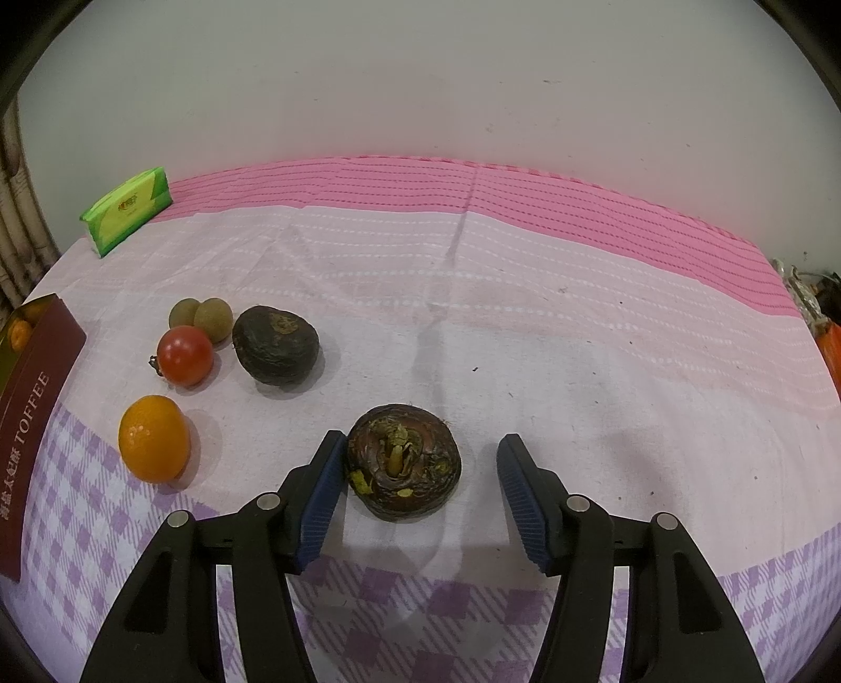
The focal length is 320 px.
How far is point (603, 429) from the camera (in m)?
0.13
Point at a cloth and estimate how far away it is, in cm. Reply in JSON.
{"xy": [603, 326], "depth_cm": 16.9}
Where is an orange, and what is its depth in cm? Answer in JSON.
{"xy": [153, 440], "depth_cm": 9.0}
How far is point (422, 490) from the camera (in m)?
0.10
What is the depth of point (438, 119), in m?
0.30
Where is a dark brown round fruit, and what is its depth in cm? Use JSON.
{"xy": [404, 463], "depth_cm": 9.7}
